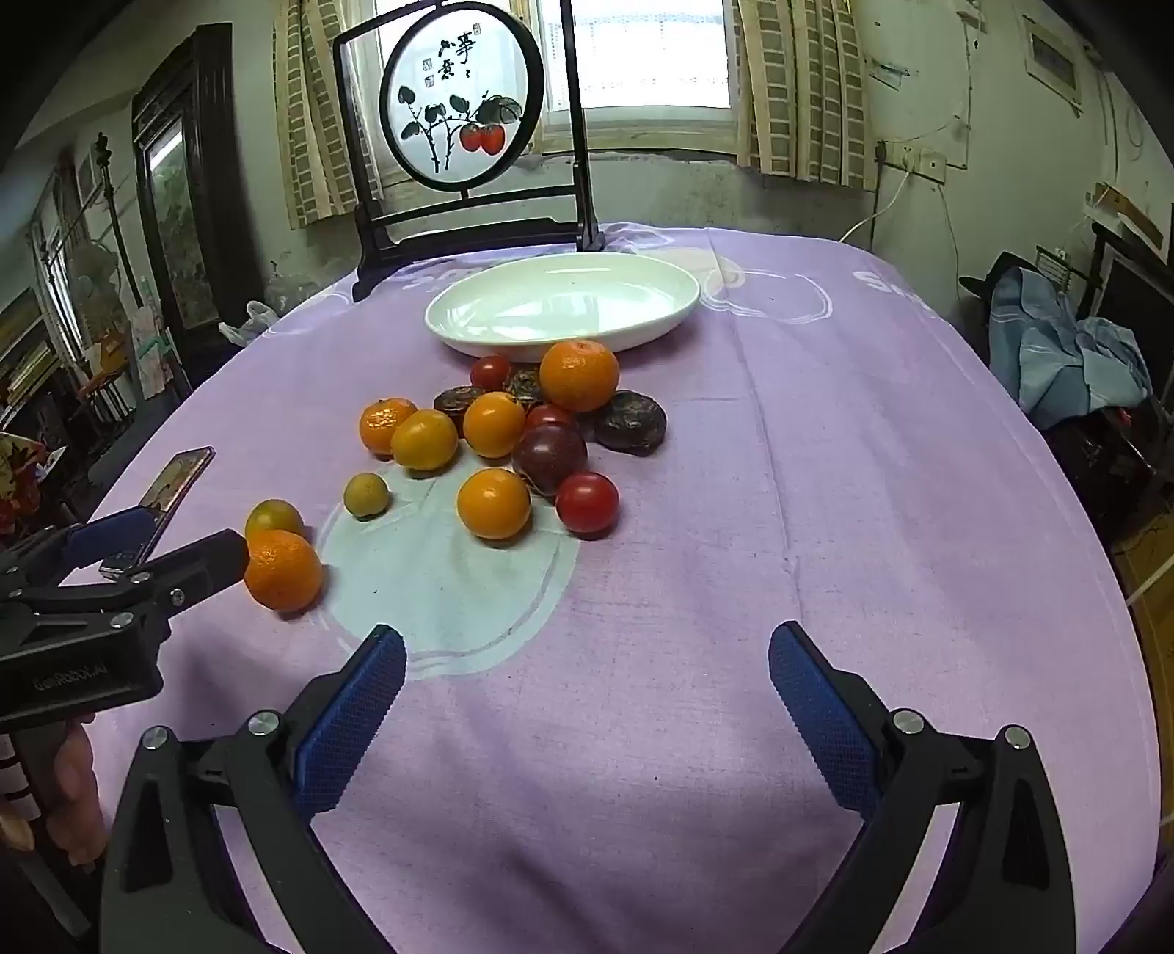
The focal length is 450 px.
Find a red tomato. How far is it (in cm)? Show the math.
Location: (588, 498)
Endpoints: (555, 502), (618, 502)
Apparent size = 618 − 555 = 63 px
Physical size ≈ 3.0 cm
Distance = focal length × physical size ÷ apparent size = 450 × 3.0 ÷ 63 = 21.4 cm
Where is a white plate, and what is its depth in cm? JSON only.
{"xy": [511, 310], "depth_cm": 42.9}
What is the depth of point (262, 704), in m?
0.160
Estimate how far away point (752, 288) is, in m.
0.423
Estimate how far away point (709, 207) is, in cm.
96.8
